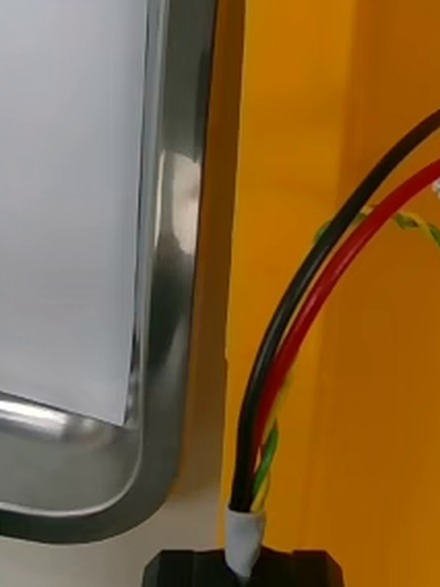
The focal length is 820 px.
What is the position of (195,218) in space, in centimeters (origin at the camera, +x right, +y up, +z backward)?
(-0.6, 1.7, -18.5)

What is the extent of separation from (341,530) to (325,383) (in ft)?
0.16

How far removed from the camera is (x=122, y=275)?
0.720 feet

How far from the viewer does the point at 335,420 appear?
0.23 meters

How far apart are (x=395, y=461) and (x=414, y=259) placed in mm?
61

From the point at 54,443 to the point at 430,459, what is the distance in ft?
0.34

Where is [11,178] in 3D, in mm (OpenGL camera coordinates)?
(-54, 30, -213)

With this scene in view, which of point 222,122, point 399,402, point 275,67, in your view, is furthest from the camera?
point 399,402

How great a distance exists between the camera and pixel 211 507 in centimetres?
25.4

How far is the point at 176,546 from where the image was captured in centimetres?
26.4

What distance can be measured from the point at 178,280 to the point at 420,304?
0.209ft

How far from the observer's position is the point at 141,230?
0.21 m

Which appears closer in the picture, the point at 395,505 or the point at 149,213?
the point at 149,213

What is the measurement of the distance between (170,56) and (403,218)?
6.8 cm

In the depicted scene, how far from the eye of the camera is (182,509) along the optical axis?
0.26m

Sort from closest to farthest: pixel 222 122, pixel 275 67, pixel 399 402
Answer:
pixel 275 67
pixel 222 122
pixel 399 402

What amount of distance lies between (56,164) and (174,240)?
43 mm

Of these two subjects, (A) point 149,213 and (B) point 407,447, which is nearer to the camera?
(A) point 149,213

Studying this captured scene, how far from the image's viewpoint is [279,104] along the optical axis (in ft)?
0.42

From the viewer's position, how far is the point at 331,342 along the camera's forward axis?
0.22m

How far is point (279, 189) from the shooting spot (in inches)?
5.30

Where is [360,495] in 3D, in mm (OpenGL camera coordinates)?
(40, -56, -239)
